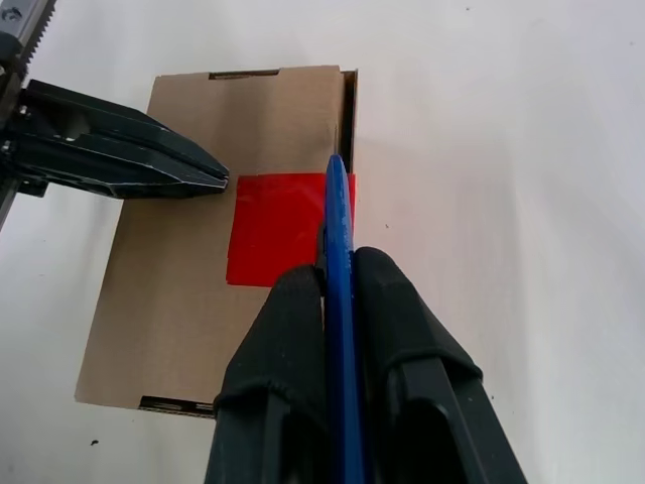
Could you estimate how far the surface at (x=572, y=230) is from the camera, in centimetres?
19.9 centimetres
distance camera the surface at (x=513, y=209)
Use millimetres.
207 millimetres
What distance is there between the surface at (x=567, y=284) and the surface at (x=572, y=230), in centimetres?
2.9 centimetres
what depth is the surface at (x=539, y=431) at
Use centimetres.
17.5 centimetres
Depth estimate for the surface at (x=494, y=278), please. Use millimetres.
198 millimetres
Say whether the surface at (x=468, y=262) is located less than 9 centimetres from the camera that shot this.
no
